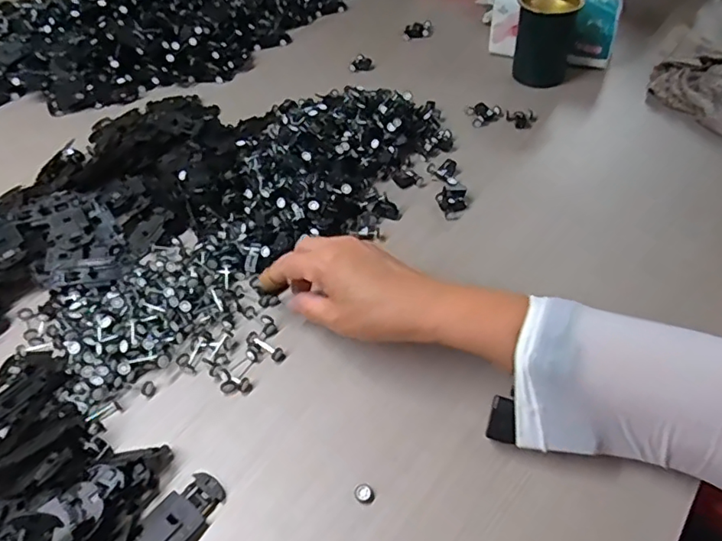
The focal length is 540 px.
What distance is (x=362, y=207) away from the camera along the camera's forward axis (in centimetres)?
53.8

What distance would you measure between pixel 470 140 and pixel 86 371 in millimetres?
449

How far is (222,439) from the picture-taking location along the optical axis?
0.400m

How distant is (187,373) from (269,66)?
1.612 ft

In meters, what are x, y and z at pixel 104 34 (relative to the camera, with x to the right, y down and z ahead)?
(-0.331, -0.306, 0.717)

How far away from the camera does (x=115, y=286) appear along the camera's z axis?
481mm

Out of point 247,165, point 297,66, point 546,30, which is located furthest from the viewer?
point 297,66

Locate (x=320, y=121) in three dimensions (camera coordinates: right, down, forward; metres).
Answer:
(-0.043, -0.157, 0.571)

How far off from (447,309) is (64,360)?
29.7 centimetres

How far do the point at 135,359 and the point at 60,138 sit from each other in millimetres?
385

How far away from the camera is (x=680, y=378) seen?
0.305 m

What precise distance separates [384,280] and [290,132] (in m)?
0.252

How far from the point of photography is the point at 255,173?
55.4 centimetres

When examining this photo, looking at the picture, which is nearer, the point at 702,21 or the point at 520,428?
the point at 520,428

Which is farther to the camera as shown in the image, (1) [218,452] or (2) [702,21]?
(2) [702,21]

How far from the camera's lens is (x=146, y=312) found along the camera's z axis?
0.454 meters

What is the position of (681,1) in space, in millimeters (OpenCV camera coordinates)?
(502, -422, 800)

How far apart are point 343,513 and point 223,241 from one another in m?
0.270

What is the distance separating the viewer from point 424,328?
0.367 meters

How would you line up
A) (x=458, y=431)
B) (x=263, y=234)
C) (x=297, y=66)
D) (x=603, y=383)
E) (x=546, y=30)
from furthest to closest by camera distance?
(x=297, y=66) > (x=546, y=30) > (x=263, y=234) > (x=458, y=431) > (x=603, y=383)

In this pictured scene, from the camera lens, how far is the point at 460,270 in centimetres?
50.4

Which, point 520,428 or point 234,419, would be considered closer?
point 520,428

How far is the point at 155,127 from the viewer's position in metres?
0.613
